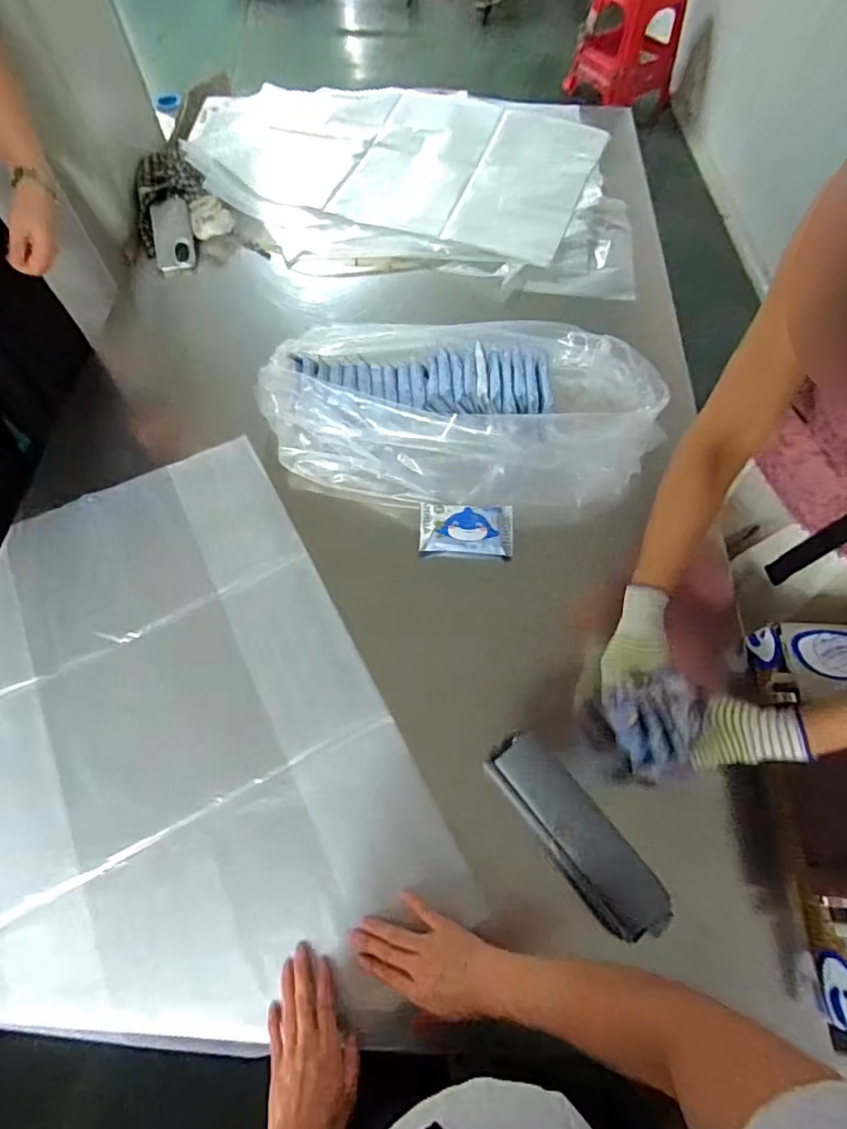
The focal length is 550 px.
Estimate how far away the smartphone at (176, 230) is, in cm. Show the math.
Edges: (167, 198), (178, 271)
Real span across the line of sight ≈ 15.3 cm
Apparent span = √((178 − 167)² + (271 − 198)²) = 74 px
Distance from the camera = focal length × real span ÷ apparent span = 550 × 15.3 ÷ 74 = 113.7 cm
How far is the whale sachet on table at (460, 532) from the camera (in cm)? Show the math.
Edges: (419, 530), (513, 534)
Real span across the line of sight ≈ 14.3 cm
Apparent span = √((513 − 419)² + (534 − 530)²) = 94 px
Distance from the camera = focal length × real span ÷ apparent span = 550 × 14.3 ÷ 94 = 83.7 cm
